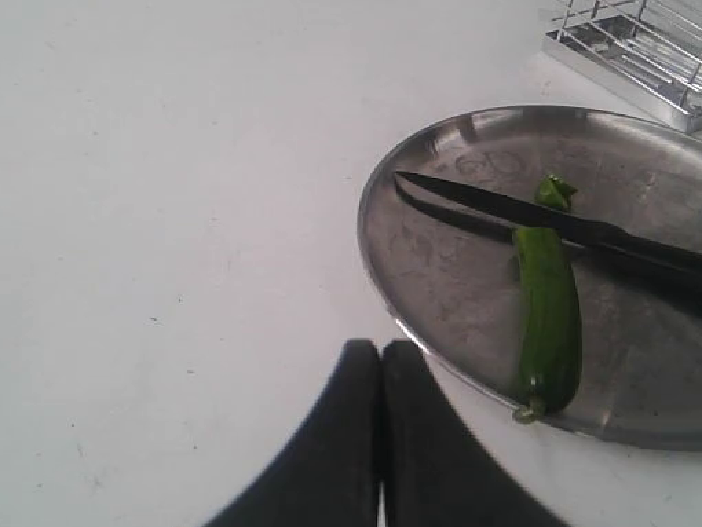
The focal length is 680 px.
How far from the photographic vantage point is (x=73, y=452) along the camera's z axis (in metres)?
0.272

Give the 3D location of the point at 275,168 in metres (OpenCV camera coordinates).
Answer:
(-0.046, -0.059, 0.417)

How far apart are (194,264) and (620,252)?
22.1cm

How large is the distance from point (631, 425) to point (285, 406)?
0.144m

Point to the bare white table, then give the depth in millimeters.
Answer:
(142, 185), 400 millimeters

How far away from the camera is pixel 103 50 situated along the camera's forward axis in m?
0.529

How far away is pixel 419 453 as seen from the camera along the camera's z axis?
8.2cm

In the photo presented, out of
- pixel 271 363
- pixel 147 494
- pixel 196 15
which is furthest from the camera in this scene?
pixel 196 15

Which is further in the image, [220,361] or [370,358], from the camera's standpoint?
[220,361]

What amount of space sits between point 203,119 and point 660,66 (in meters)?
0.370

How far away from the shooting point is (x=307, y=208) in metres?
0.389

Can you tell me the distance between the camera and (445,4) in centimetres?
63.4

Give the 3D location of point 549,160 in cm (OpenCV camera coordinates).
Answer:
(12.8, -6.6, 42.8)

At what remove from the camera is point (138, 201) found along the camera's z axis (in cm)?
38.7

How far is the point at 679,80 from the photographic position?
52.1 centimetres

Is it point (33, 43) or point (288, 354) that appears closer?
point (288, 354)

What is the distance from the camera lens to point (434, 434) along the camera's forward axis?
8.6 cm

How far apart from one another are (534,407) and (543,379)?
0.013 m
